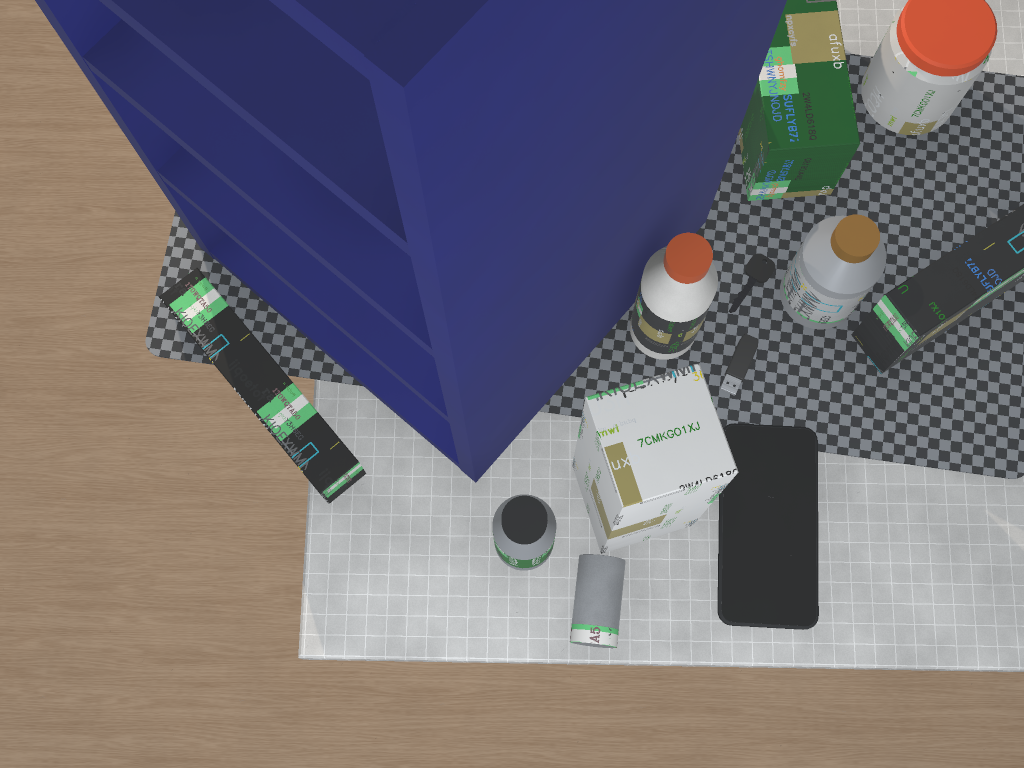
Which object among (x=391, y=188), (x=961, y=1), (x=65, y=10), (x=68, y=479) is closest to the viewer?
(x=391, y=188)

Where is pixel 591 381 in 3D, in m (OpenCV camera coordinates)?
(0.059, -0.002, 0.953)

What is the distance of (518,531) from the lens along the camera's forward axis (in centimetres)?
82.4

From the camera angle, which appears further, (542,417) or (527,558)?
(542,417)

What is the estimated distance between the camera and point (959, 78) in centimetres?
91.7

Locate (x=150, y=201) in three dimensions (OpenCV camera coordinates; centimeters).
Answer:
(-55.9, -28.2, 198.6)

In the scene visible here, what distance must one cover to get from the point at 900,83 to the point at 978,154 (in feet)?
0.351

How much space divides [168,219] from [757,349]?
4.148ft

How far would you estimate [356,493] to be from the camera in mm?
935

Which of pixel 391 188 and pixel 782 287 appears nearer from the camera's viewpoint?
pixel 391 188

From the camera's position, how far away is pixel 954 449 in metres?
0.938

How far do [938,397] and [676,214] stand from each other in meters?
0.256

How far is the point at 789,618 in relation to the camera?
89.9cm

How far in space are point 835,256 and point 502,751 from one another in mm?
1105

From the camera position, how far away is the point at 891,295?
868mm

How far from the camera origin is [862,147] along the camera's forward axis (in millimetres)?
1000

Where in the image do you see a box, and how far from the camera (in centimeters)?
(651, 457), 73.4 centimeters

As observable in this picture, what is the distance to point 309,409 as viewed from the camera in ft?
2.963
